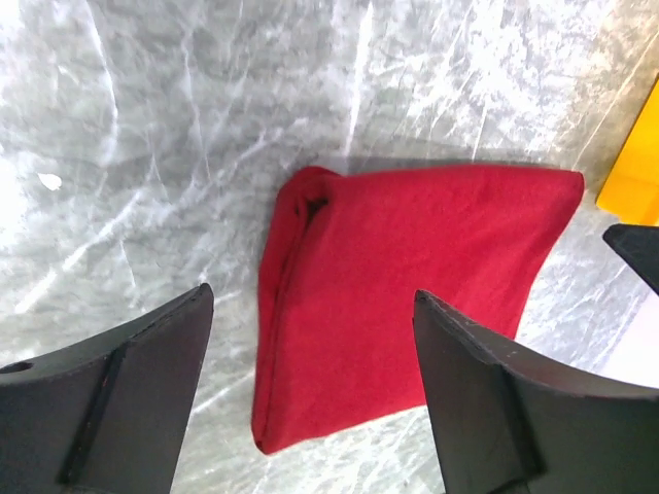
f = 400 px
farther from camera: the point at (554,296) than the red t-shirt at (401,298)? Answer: Yes
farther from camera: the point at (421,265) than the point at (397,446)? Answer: No
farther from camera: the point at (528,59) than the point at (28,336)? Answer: Yes
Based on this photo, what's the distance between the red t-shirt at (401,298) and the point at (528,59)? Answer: ~18.7 centimeters
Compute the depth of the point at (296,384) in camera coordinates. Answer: ~26.8 centimeters
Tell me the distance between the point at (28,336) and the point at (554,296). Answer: ~48.9 centimeters
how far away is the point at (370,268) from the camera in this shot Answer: ~24.5 centimeters
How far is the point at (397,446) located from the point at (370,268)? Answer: ~28.5 centimeters
